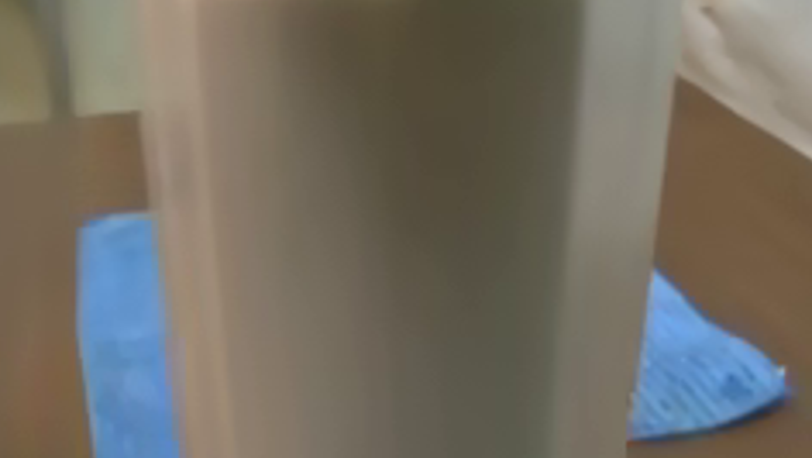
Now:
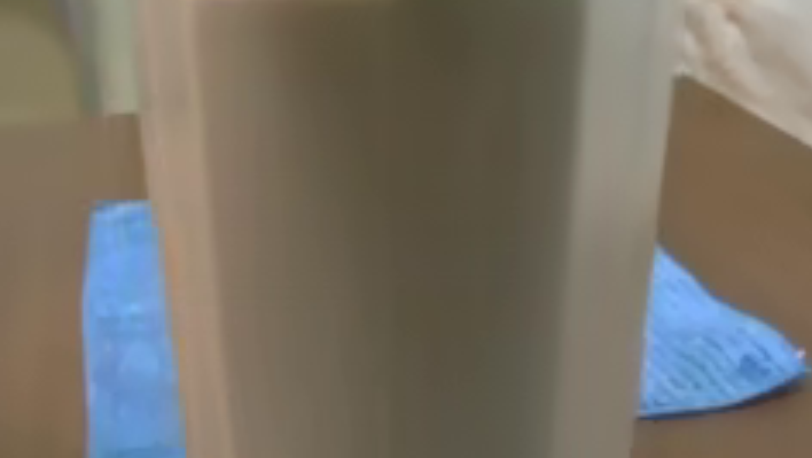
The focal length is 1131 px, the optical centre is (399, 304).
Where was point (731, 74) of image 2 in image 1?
[706, 67]
